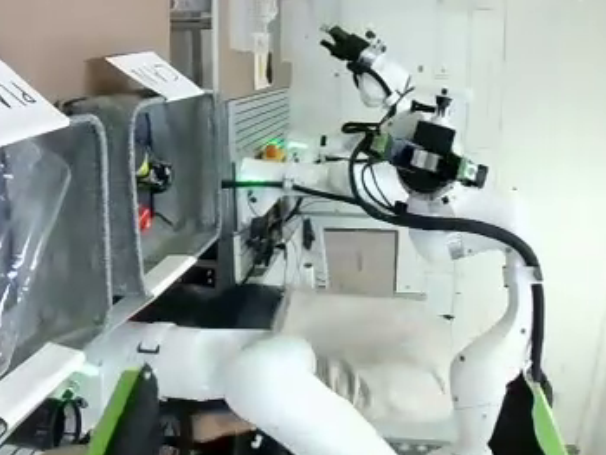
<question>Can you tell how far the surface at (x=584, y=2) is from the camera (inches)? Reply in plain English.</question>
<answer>The estimated depth of the surface at (x=584, y=2) from the camera is 121.5 inches.</answer>
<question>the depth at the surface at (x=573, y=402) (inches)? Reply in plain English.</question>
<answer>The camera sees the surface at (x=573, y=402) at a depth of 142.4 inches.</answer>
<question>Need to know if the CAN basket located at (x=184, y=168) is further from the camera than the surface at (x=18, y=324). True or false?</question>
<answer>True</answer>
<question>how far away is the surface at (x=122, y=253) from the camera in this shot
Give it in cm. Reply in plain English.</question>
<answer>The camera sees the surface at (x=122, y=253) at a depth of 65.0 centimetres.</answer>
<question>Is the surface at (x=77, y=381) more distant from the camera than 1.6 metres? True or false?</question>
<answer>False</answer>
